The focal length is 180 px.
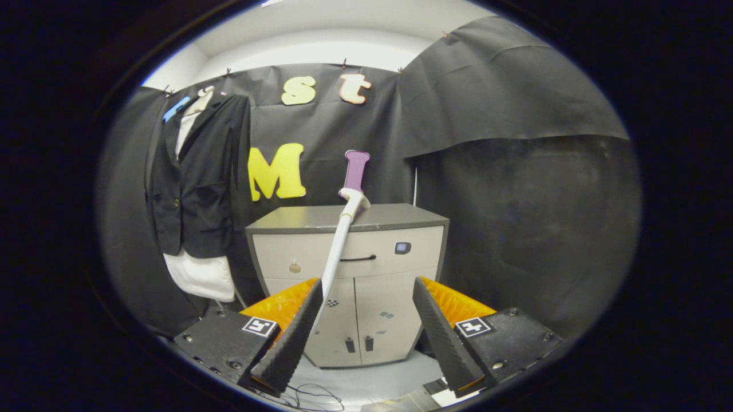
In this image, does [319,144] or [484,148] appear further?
[319,144]

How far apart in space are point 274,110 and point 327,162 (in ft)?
1.601

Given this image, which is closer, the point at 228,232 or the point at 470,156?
the point at 228,232

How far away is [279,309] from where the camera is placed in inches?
3.49

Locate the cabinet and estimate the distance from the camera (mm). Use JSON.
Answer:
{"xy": [309, 219], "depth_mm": 467}

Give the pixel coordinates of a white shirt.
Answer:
(201, 276)

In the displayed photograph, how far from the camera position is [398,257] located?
45.5cm

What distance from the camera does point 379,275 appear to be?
17.88 inches

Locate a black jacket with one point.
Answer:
[194, 177]

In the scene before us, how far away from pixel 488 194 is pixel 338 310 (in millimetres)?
656

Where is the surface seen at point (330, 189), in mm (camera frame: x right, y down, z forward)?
(-218, -122, 947)

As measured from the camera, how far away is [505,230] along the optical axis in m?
0.496

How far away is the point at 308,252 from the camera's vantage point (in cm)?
40.2

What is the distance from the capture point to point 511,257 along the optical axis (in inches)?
18.28

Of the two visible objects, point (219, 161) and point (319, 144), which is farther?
point (319, 144)

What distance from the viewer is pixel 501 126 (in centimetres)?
41.4

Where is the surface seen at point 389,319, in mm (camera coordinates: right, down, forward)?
(58, 410, 497)

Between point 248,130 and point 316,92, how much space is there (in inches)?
23.46

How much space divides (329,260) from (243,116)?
1.944 ft

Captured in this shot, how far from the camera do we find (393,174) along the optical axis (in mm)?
1012
